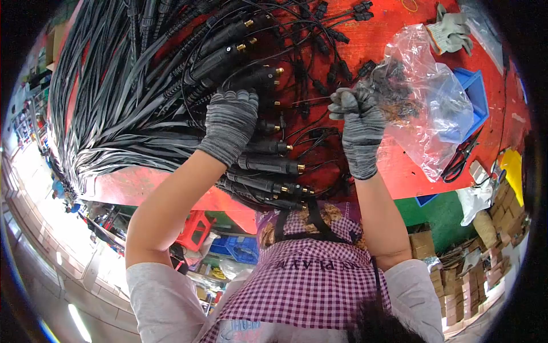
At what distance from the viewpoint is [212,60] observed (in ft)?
0.70

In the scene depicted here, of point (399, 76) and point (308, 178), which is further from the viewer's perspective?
point (308, 178)

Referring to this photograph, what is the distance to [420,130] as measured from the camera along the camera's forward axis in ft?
0.62

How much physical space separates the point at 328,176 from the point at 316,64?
279 millimetres

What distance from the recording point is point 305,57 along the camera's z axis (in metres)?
0.26

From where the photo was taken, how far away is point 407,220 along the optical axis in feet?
4.51

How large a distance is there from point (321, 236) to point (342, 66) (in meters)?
0.34

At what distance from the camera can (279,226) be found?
41.1cm

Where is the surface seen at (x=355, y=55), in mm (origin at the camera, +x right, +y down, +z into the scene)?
(162, -224, 243)

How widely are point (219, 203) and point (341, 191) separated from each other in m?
0.39

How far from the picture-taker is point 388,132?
12.67 inches

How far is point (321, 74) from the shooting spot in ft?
0.90

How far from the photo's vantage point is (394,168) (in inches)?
14.40

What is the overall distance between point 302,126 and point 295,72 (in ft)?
0.36

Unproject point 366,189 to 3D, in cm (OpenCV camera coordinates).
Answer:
(15.5, 2.4, 25.0)

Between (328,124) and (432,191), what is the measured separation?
0.42 meters

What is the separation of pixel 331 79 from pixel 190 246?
2047 mm

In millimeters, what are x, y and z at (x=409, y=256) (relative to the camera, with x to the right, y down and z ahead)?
(265, 154, 225)

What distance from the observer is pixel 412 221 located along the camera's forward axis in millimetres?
1301
